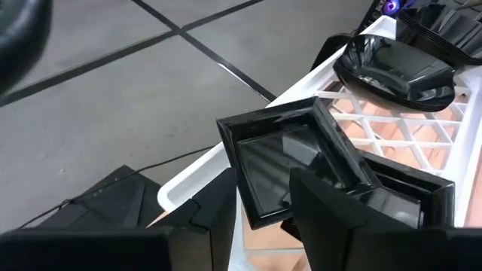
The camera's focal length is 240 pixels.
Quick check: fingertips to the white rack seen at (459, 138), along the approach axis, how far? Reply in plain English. Measured along the approach axis, the fingertips are short of the white rack seen at (459, 138) by 9.5 cm.
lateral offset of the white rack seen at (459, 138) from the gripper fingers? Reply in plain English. For the fingers to line up with the white rack seen at (459, 138), the hand should shift 17.3 cm to the right.
